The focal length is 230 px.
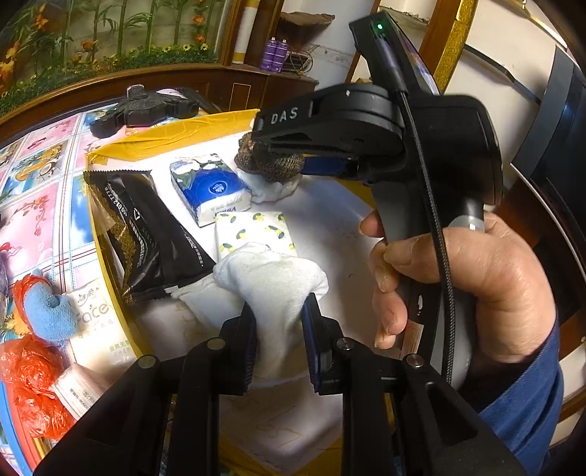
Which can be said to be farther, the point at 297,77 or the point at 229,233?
the point at 297,77

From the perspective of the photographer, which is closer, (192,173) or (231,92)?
(192,173)

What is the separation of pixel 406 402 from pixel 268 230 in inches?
5.81

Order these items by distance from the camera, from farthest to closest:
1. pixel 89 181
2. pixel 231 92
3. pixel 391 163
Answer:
1. pixel 231 92
2. pixel 89 181
3. pixel 391 163

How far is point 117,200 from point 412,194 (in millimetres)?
201

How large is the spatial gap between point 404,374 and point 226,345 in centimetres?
6.5

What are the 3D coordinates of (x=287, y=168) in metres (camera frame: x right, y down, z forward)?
(-0.004, -0.063, 0.205)

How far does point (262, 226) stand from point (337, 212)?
0.095m

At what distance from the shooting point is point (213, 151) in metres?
0.253

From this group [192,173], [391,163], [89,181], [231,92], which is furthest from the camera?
[231,92]

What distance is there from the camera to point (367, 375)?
0.062 metres

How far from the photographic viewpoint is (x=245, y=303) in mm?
114

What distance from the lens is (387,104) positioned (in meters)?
0.080

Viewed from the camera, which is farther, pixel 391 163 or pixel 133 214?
pixel 133 214

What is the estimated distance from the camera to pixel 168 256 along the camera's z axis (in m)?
0.132

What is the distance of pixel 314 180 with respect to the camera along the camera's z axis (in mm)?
268

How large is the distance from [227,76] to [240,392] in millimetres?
1381

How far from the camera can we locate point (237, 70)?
3.288 feet

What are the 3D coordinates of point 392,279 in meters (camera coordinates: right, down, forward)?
(0.055, 0.022, 0.119)

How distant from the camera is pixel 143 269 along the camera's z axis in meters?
0.118

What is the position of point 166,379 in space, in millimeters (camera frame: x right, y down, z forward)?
(-44, 50, 61)

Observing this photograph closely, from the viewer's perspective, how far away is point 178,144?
0.237 meters

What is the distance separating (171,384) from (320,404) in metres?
0.101
